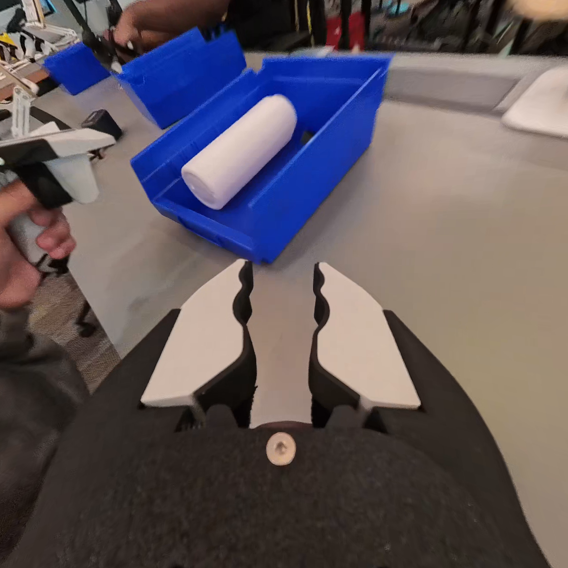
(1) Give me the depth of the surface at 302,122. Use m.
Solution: About 0.421 meters.
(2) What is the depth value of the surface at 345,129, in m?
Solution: About 0.280 meters.
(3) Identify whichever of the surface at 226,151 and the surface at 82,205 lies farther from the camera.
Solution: The surface at 82,205.
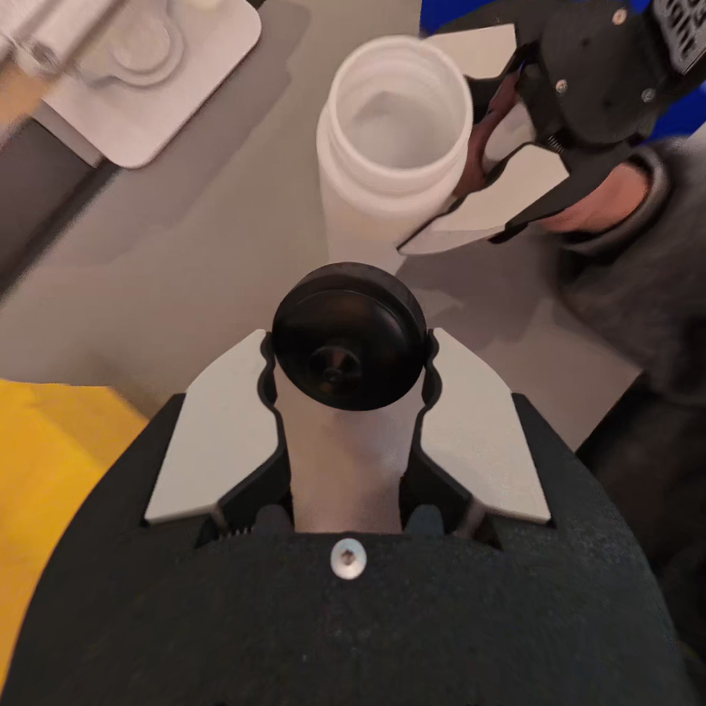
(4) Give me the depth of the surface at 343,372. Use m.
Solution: About 0.114 meters.
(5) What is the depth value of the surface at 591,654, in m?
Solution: About 0.040 meters.
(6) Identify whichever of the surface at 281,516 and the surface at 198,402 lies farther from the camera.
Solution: The surface at 198,402.
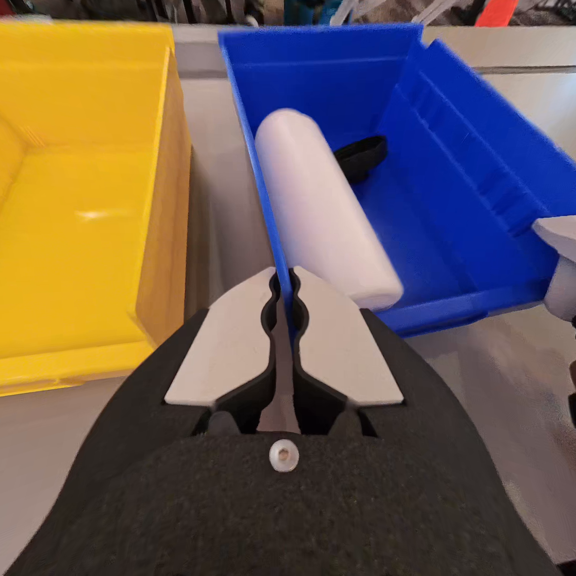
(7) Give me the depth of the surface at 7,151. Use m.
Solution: About 0.258 meters.
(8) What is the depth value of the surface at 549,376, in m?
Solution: About 0.204 meters.
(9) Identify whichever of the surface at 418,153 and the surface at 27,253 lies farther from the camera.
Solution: The surface at 418,153.
